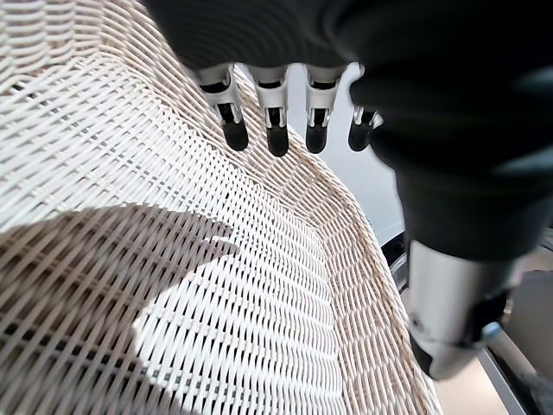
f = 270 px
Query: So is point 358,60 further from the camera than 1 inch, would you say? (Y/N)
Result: Y
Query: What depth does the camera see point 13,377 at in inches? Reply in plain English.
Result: In this image, the depth of point 13,377 is roughly 3.6 inches.
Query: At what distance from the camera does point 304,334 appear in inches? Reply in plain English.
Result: In camera coordinates, point 304,334 has a depth of 8.5 inches.
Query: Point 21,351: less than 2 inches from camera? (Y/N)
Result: N
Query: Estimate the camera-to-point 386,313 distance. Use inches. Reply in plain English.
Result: Relative to the camera, point 386,313 sits at a depth of 9.6 inches.
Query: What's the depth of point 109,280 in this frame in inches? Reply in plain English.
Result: Point 109,280 has a depth from the camera of 5.1 inches.
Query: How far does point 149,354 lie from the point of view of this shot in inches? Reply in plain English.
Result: From the lens, point 149,354 is about 5.0 inches away.
